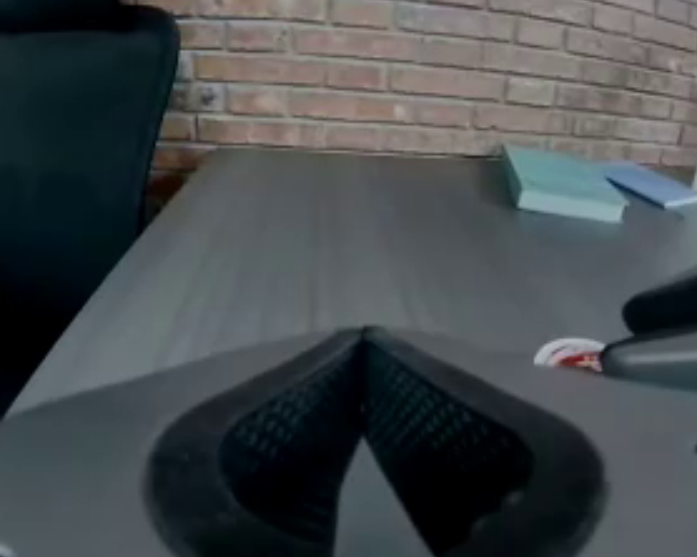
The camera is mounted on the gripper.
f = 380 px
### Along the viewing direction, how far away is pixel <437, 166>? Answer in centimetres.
65.6 centimetres

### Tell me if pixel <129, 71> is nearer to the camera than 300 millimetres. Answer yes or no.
No

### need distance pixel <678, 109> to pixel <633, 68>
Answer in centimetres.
19.9 centimetres

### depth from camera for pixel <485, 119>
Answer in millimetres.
666 millimetres

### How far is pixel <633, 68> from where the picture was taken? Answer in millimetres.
618 millimetres

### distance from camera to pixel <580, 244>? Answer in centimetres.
44.1 centimetres

